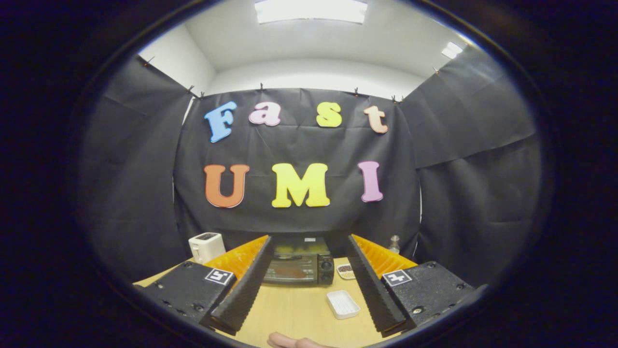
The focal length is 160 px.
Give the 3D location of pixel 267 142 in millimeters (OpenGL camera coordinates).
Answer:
(-306, 261, -981)

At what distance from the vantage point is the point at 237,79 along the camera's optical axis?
4.562 feet

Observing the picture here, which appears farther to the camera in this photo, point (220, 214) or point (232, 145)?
point (232, 145)

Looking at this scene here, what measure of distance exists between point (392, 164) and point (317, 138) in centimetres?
57.3

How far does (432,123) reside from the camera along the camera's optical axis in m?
0.793

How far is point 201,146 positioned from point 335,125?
3.277ft

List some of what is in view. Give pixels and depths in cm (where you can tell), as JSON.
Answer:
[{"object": "shallow white tray", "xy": [343, 304]}, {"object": "small glass jar", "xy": [394, 244]}, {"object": "small dish", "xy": [345, 270], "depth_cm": 58.9}, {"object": "white toaster", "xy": [206, 246], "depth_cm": 53.2}, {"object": "black toaster oven", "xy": [299, 263], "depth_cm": 50.1}, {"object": "wooden desk", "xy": [294, 309]}]

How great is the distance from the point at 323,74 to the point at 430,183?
1.733 metres

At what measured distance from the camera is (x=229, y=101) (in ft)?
3.247

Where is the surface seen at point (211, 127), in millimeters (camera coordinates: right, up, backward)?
(-771, 421, -930)

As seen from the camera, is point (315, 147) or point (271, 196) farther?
point (315, 147)

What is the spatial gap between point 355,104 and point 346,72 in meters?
0.934

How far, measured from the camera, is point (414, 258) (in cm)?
83.6

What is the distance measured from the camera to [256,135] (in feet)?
3.210

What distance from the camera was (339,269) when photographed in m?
0.605

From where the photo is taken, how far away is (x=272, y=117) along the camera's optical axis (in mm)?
1018

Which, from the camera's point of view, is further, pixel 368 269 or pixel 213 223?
pixel 213 223

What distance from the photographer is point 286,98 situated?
1.064 metres
